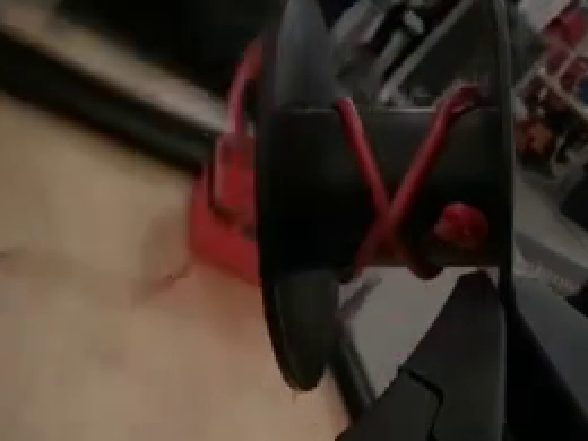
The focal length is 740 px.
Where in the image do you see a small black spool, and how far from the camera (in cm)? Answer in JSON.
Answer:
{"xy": [378, 179], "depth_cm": 10.7}

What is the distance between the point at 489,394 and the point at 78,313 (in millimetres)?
425

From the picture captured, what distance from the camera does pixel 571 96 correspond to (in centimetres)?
479.3

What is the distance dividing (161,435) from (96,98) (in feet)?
1.056

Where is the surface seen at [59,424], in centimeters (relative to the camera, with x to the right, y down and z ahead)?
(-11.4, 10.1, 39.8)

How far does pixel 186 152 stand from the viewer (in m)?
0.672

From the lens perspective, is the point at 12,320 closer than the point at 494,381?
No

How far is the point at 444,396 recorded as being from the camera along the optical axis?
66 millimetres

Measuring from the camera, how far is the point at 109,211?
56.1 centimetres

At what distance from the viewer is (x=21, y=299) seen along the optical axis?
447 millimetres

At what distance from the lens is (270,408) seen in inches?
19.68

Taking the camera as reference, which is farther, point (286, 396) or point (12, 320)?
point (286, 396)

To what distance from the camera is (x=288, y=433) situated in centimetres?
49.3

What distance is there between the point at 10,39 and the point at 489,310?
2.041 ft

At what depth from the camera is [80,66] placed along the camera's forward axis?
0.671 m

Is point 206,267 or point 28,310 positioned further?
point 206,267

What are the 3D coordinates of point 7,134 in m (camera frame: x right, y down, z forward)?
(-0.198, -0.062, 0.559)

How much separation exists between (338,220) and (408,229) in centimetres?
1.1
